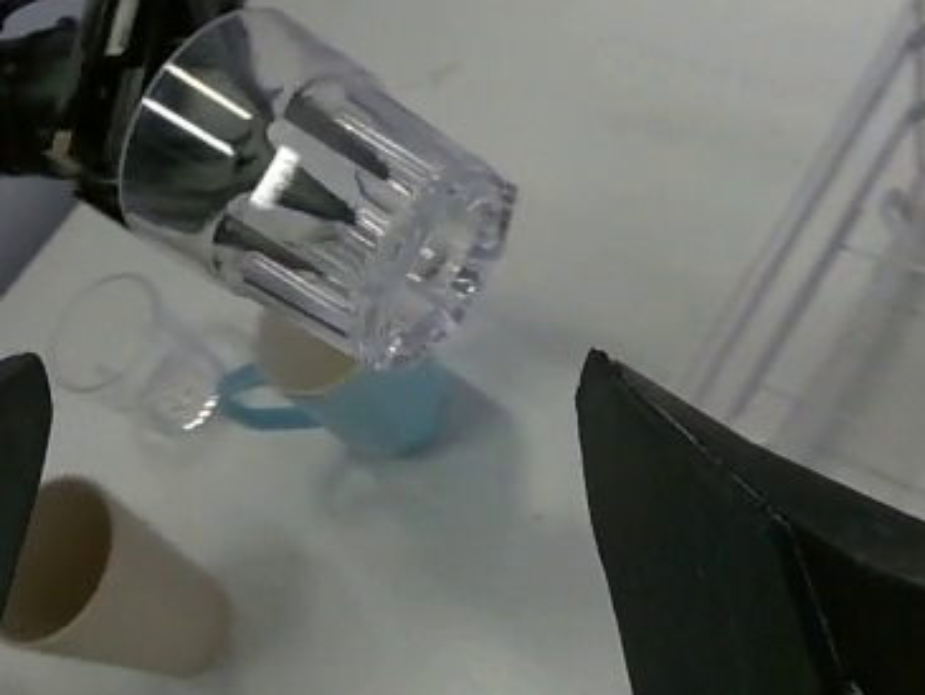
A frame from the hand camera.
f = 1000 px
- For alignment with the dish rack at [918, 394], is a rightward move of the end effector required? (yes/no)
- Yes.
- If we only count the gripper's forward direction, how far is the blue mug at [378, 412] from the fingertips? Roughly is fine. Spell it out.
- One hundred ninety-five millimetres.
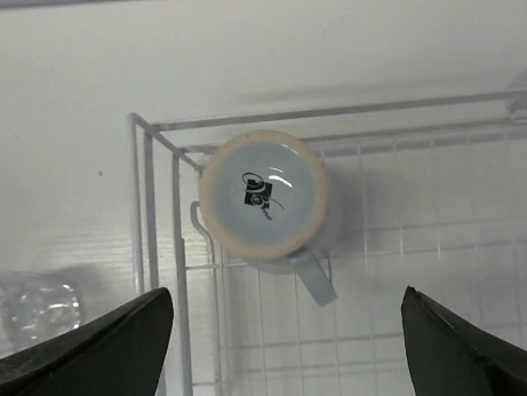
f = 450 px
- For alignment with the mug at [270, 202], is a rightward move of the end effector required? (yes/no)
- No.
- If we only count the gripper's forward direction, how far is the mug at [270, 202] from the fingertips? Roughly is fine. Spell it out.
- Eighty-six millimetres.
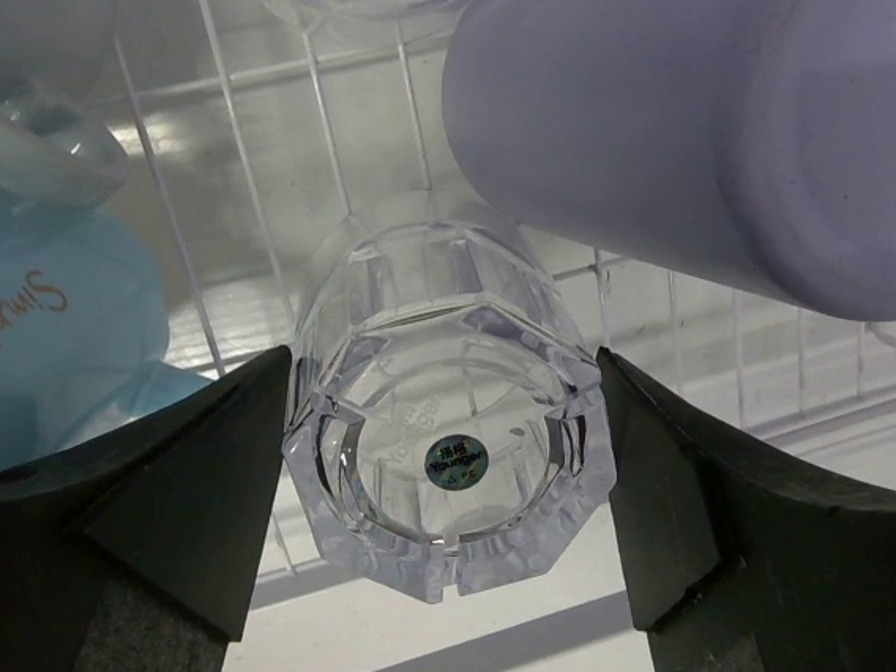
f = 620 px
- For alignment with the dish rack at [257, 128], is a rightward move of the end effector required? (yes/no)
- No.
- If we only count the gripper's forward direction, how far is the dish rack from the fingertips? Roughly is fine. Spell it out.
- One hundred four millimetres.
